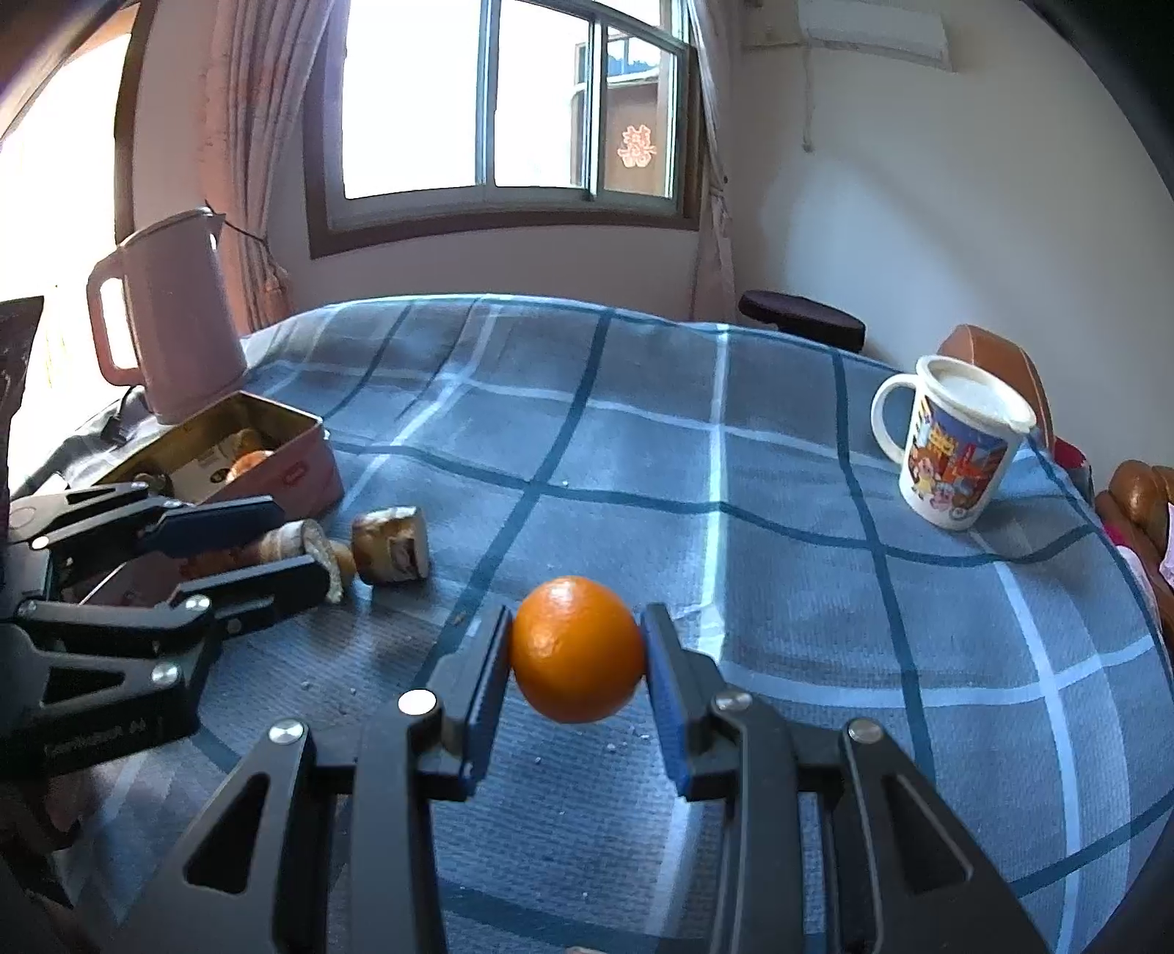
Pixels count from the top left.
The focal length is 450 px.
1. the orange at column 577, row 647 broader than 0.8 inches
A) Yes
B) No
A
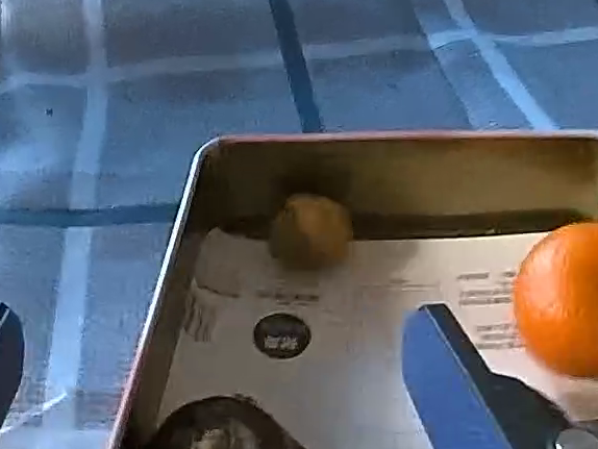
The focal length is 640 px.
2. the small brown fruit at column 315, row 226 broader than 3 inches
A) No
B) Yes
A
